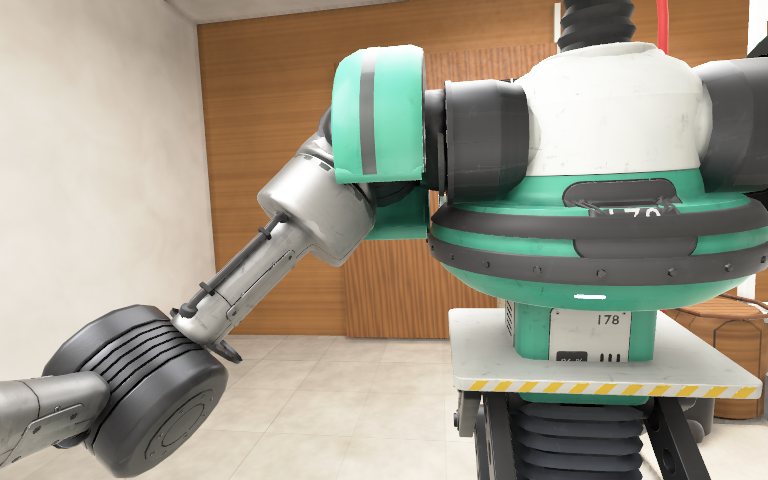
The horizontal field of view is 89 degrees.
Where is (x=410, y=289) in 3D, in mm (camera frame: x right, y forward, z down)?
(215, 3172, 403)

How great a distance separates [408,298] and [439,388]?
0.937 m

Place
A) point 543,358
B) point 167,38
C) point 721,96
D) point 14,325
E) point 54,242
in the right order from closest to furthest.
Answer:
1. point 721,96
2. point 543,358
3. point 14,325
4. point 54,242
5. point 167,38

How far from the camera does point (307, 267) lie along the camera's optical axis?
11.062 feet

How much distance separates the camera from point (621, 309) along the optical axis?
13.25 inches

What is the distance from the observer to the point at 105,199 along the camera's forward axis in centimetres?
236.1

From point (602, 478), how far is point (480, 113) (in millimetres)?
421

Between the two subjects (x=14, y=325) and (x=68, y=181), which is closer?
(x=14, y=325)

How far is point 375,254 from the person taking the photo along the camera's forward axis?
318.5cm

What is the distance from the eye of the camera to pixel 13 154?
1.855 metres

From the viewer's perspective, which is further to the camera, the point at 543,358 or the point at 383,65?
the point at 543,358

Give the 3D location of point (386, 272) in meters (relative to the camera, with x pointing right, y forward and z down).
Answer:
(0.020, 3.186, 0.265)

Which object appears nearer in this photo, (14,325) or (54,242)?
(14,325)

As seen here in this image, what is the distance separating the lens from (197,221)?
3.252 m

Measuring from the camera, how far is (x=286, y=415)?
2.113 meters

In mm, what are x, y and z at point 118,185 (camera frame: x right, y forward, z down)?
(-1674, 2459, -344)

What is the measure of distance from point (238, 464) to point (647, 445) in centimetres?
179.2

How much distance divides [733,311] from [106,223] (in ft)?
11.412

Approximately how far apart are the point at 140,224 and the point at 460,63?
2562 mm

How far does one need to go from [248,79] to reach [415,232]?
338.6 cm

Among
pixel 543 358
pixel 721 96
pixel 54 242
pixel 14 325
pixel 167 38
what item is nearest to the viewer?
pixel 721 96

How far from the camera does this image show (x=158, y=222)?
280.1cm

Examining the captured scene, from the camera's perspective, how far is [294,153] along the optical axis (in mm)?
3293
